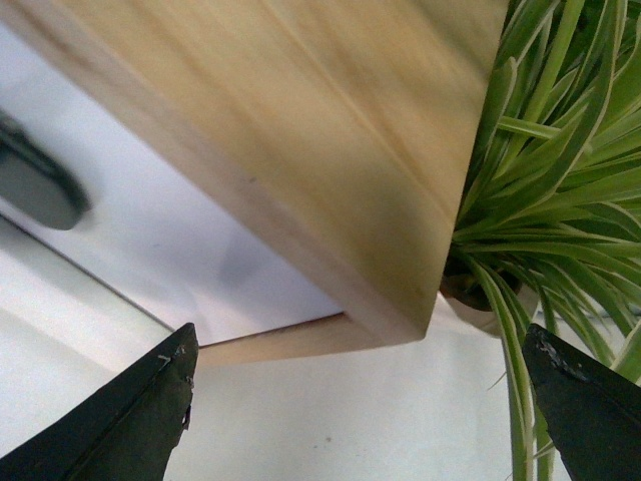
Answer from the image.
To be in line with the pot at pixel (472, 302), the fingertips should slide 8.3cm to the right.
Along the tool axis, the pot at pixel (472, 302) sits beyond the tool tip by 11.6cm.
